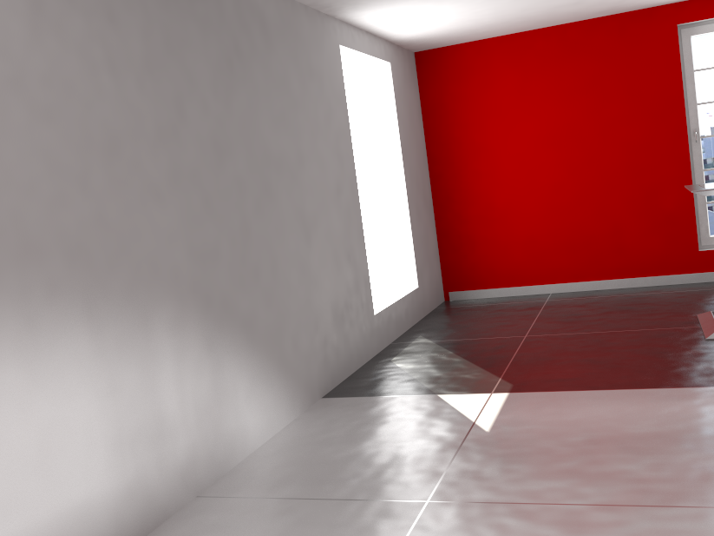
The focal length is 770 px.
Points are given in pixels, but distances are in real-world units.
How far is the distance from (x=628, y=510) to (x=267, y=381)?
6.89 feet

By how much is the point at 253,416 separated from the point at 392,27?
374 centimetres

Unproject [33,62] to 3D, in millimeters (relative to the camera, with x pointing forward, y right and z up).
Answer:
(2819, -1192, 754)

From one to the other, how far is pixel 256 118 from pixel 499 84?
12.7 ft

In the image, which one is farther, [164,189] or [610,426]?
[610,426]

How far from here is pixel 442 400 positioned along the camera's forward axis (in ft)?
15.0

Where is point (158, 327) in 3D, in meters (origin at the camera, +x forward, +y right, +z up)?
(3.41, -0.88, -0.26)

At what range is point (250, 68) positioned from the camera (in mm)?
4427

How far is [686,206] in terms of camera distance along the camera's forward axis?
23.6ft

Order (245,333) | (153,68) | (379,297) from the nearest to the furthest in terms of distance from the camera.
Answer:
1. (153,68)
2. (245,333)
3. (379,297)

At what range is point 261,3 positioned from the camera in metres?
4.63

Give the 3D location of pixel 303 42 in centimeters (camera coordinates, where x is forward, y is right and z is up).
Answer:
(518, -36, 153)

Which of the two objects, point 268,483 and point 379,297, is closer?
point 268,483

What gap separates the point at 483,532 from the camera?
2.86m

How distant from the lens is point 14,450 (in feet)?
8.54

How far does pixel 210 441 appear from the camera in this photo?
3.72m

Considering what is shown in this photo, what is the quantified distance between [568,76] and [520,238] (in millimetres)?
1648

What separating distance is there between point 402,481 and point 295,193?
2.10m

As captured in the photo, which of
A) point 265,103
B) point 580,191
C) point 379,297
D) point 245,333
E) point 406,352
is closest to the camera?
point 245,333

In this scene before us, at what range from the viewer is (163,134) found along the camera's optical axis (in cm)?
356

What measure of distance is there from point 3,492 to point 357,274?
3.49m

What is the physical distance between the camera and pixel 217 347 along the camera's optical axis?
3850 millimetres
